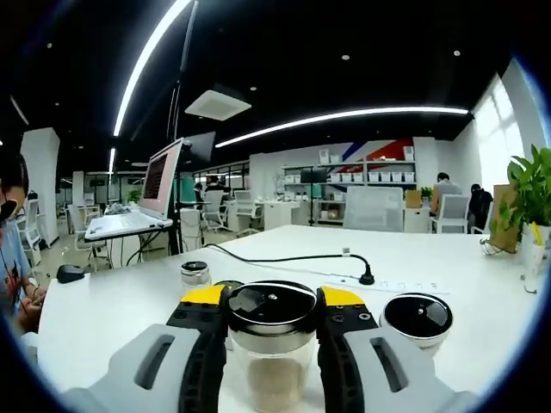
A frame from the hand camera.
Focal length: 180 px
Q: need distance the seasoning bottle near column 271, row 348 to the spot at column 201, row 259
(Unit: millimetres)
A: About 492 millimetres apart.
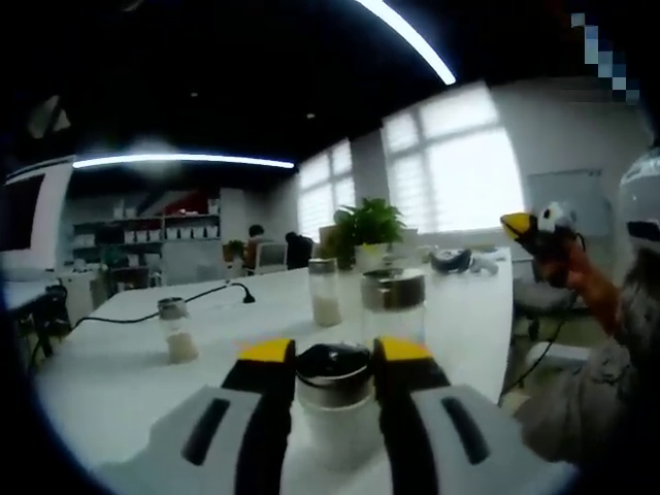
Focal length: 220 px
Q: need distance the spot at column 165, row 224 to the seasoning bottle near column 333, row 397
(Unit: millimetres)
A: About 5325 millimetres apart.
